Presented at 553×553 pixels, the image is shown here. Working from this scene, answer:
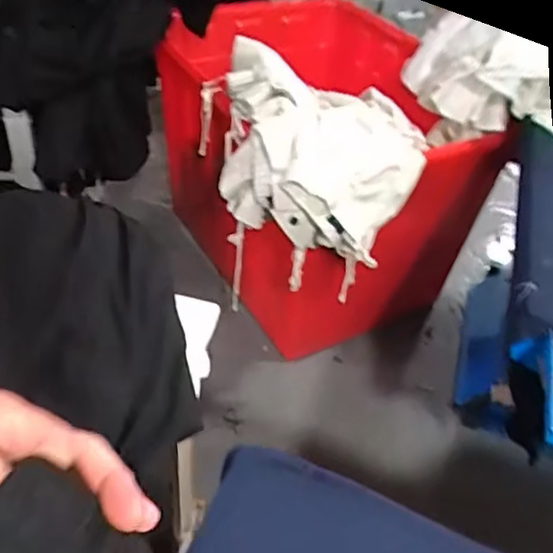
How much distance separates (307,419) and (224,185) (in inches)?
27.23

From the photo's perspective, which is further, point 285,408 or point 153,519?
point 285,408

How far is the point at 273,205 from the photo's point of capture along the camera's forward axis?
1116 mm

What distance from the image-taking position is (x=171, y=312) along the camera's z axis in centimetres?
71.0

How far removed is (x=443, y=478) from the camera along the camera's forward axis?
4.770ft

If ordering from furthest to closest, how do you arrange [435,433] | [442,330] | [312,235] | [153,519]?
[442,330] → [435,433] → [312,235] → [153,519]

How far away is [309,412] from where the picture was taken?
155.1cm

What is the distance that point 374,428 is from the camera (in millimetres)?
1530

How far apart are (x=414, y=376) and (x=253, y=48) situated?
953 millimetres

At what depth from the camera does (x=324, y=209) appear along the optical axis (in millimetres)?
1090

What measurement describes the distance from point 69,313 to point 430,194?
852 millimetres

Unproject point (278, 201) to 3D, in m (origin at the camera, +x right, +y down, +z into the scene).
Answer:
(0.004, -0.140, 1.100)

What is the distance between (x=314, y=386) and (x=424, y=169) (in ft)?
2.179

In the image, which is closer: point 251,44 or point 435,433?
point 251,44

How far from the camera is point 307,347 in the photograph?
5.311 ft

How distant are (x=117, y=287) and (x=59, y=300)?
6.7 cm

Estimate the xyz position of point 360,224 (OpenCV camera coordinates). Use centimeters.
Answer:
(15.8, -9.7, 110.8)

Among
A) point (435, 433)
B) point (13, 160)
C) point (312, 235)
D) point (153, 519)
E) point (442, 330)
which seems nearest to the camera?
point (153, 519)

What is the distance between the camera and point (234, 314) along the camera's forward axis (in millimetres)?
1518

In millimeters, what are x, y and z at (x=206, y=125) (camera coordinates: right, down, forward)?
(-170, -367, 1435)

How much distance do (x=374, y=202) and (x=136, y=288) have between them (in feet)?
1.814

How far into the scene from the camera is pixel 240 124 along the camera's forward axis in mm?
1257

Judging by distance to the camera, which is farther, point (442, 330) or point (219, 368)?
point (442, 330)
